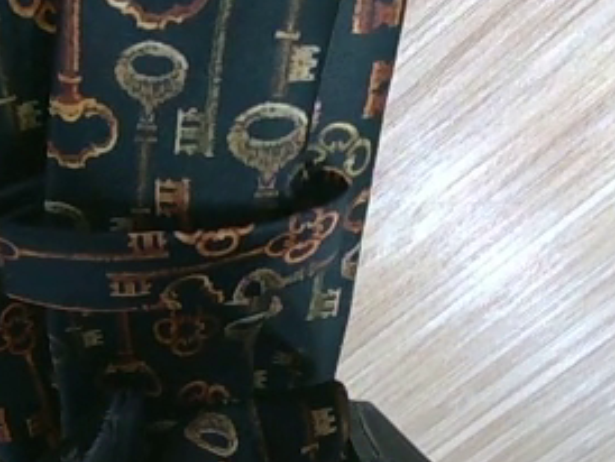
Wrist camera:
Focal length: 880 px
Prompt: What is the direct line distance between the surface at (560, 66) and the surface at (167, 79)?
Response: approximately 6.4 cm

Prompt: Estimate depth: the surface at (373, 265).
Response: approximately 15.0 cm

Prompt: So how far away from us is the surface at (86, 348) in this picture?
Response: approximately 12.4 cm

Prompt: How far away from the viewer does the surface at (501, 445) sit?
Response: approximately 19.4 cm

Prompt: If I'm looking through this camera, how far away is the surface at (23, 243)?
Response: approximately 11.2 cm

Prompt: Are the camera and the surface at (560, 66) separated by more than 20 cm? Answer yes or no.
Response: no

